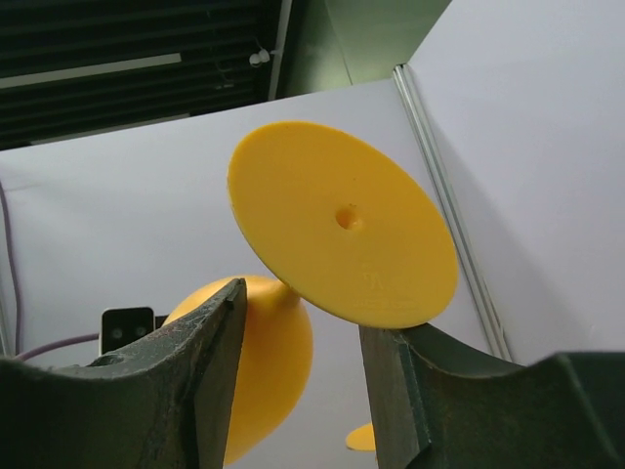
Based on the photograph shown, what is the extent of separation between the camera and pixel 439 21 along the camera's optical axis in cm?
81.6

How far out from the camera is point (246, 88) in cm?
281.8

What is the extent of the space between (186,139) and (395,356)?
0.906 metres

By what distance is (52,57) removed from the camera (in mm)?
2064

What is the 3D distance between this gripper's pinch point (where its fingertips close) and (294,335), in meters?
0.021

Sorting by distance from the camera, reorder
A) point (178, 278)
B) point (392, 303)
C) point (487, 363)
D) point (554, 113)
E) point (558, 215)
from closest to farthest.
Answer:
point (487, 363), point (392, 303), point (554, 113), point (558, 215), point (178, 278)

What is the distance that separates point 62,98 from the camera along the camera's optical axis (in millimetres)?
2297

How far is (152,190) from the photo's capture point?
2.837 feet

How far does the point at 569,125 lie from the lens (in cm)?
60.4

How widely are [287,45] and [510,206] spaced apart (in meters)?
2.141

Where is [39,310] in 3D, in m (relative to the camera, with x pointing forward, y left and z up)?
(0.790, 0.570, -0.151)

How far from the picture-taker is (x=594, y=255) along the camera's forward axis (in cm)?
62.7

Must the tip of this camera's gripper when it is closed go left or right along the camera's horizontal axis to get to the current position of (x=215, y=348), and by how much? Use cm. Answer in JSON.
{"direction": "left", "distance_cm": 2.1}

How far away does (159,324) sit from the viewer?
337 mm

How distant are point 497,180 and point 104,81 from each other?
2407 mm

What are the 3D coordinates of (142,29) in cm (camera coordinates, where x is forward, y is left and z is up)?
(207.5, 93.4, 113.9)

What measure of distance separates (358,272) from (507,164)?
0.766 meters

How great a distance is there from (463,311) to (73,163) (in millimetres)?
972

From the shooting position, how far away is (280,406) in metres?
0.153

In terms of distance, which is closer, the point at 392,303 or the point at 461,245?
the point at 392,303

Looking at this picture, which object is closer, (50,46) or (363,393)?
(363,393)

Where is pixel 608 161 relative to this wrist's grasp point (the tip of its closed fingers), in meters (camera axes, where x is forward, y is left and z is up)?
(0.413, -0.444, 0.133)

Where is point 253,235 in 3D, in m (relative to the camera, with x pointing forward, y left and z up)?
(0.097, 0.015, 0.000)

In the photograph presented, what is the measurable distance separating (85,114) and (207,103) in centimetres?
81.2

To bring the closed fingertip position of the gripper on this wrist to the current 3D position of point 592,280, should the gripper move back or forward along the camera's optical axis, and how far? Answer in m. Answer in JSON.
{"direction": "forward", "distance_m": 0.495}

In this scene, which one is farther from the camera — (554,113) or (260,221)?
(554,113)

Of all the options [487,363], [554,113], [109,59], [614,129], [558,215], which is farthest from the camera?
[109,59]
